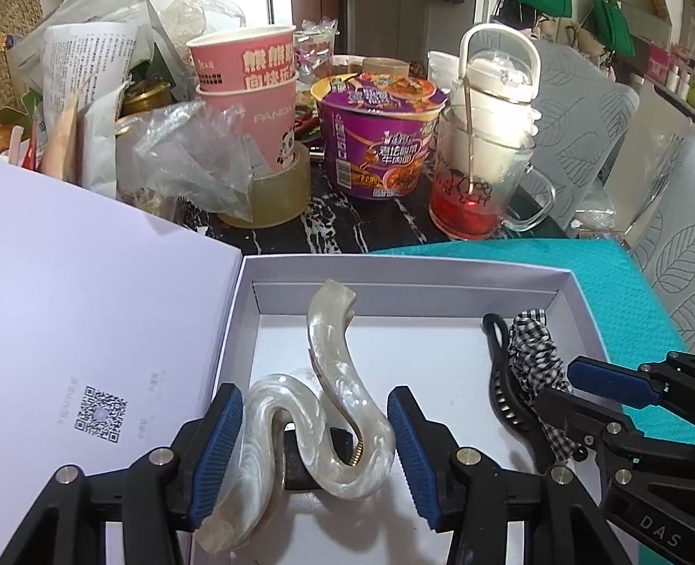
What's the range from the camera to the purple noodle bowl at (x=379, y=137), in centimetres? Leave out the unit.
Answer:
27.8
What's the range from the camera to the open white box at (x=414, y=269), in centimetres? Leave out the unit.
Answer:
19.7
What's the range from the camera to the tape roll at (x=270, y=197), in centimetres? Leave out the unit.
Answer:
28.7
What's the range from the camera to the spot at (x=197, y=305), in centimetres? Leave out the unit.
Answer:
14.8
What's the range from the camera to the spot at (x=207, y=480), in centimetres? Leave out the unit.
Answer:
6.8
